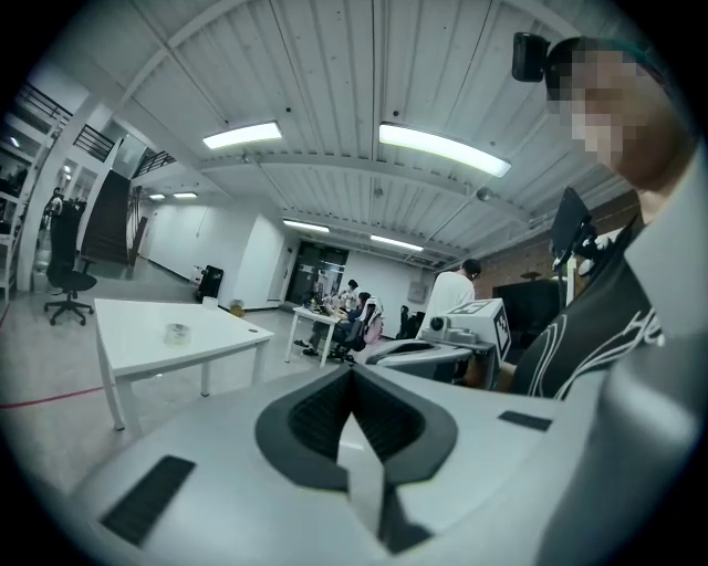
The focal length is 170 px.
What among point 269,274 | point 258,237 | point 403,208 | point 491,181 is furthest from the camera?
point 269,274

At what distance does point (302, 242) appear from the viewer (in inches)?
161.28

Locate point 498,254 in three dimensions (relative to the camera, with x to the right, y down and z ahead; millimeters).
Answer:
(2228, -432, 2068)

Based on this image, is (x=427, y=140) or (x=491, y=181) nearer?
(x=427, y=140)

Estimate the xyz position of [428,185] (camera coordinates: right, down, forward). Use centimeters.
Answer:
(82.5, -107.0, 157.9)

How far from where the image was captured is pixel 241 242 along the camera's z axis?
9.142 ft

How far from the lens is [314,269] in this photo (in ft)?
13.231

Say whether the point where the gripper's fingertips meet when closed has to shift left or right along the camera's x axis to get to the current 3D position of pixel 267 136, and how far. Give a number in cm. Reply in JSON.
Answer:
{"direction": "left", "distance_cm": 79.0}

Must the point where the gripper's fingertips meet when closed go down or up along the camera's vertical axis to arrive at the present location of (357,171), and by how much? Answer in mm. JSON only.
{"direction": "up", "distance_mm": 1315}

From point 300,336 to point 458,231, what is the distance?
10.802 ft

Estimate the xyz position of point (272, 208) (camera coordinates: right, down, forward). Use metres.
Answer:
(-1.712, -1.592, 3.183)

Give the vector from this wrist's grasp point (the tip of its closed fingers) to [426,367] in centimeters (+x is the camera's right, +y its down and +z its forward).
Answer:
(4.8, 1.2, 0.4)

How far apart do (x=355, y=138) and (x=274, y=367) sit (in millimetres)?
2519

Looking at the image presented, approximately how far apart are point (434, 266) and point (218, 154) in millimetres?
4844

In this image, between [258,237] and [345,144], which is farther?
[258,237]

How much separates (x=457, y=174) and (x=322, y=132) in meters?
1.483

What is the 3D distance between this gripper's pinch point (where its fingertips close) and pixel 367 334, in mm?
1976

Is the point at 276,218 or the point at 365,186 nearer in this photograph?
the point at 365,186

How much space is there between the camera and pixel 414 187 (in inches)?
73.82

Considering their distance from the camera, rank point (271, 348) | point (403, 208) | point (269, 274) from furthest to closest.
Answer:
point (269, 274), point (403, 208), point (271, 348)

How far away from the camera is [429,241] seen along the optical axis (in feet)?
10.375

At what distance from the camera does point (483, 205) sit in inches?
65.94

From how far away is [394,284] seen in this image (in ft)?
12.976

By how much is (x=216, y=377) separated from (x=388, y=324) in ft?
11.447

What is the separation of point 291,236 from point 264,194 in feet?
4.289

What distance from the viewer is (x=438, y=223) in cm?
252.5

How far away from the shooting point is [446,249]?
10.307ft
